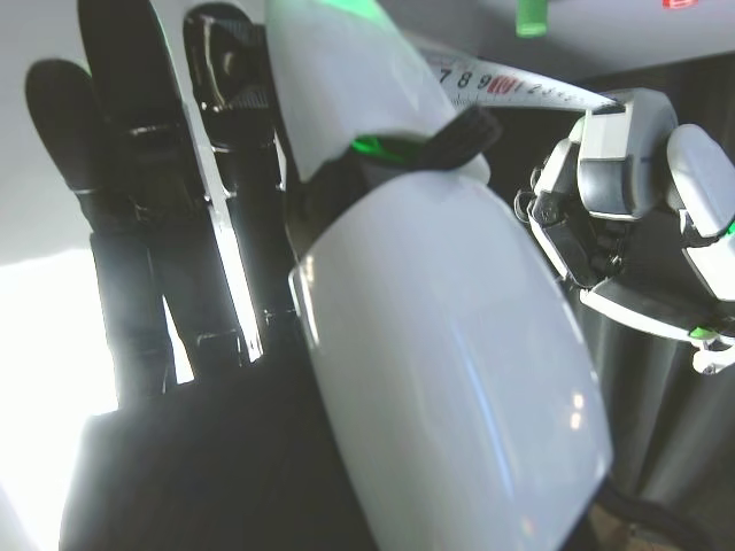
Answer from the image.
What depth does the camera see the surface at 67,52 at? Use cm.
24.1 centimeters
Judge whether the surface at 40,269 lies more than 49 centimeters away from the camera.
No
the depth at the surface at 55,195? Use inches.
10.1 inches
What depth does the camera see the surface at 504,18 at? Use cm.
42.6 centimeters
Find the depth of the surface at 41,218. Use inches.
10.0 inches
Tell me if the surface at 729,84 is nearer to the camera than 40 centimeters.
No
